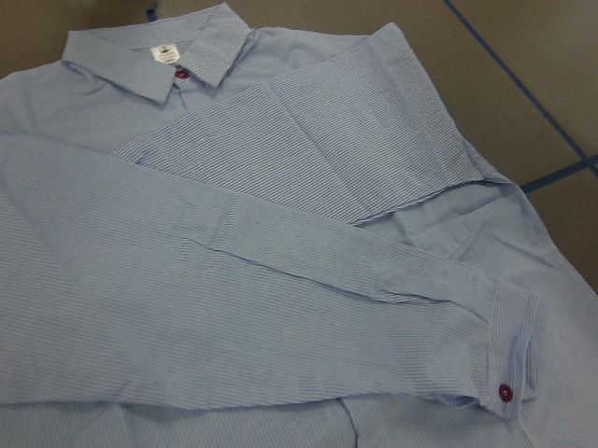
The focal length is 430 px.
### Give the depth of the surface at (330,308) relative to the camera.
Estimated at 35.1 centimeters.

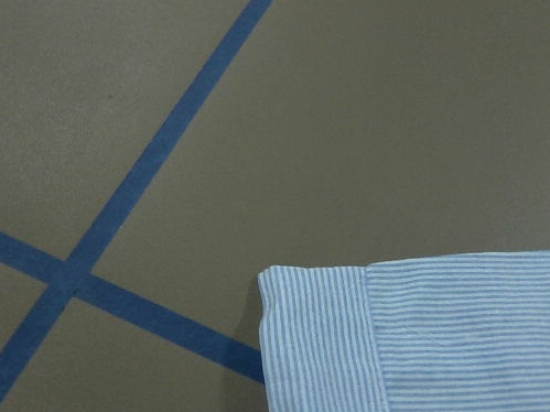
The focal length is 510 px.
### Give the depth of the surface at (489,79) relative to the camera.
Estimated at 26.1 centimeters.

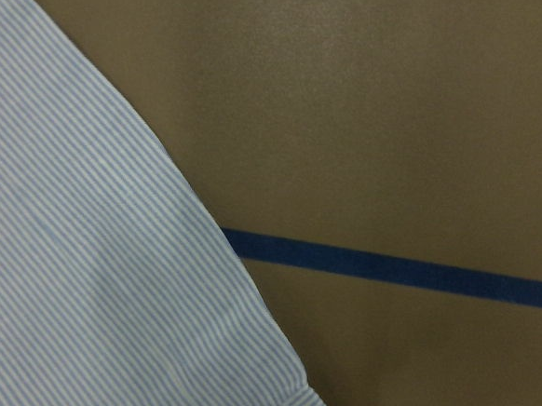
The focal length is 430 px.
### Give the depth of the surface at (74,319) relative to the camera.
Estimated at 15.6 centimeters.

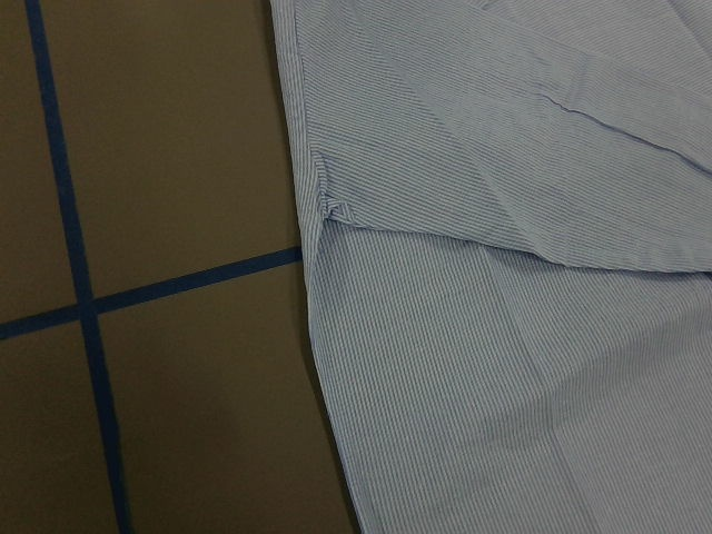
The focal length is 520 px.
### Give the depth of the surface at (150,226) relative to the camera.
Estimated at 32.5 centimeters.

